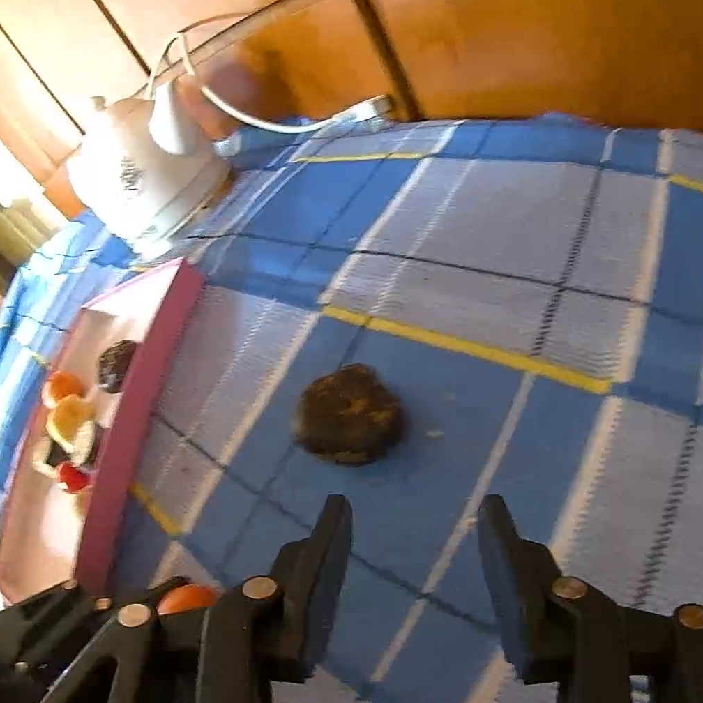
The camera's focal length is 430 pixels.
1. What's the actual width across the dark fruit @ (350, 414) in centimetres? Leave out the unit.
4.5
